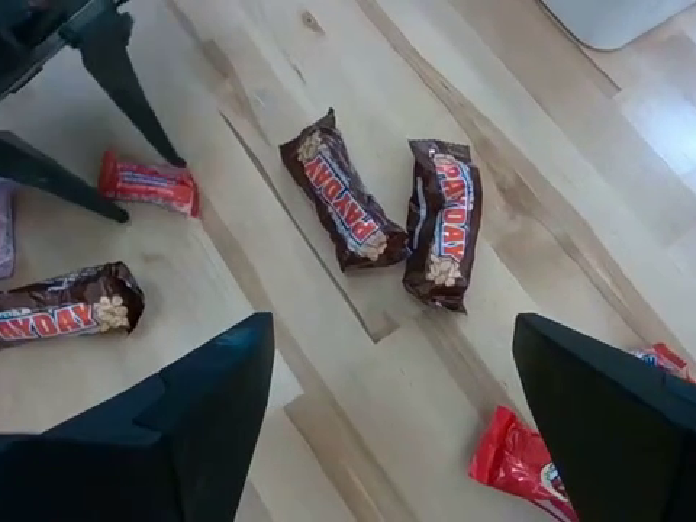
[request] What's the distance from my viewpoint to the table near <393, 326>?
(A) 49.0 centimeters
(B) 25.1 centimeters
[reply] B
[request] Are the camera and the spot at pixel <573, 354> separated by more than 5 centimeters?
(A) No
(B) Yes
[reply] B
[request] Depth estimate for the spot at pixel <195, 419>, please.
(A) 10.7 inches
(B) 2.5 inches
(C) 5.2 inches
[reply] B
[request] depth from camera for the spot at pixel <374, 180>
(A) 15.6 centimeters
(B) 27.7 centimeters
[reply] B
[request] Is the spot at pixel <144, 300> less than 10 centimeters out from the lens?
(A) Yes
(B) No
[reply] B
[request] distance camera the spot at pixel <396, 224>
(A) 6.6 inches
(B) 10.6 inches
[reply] B
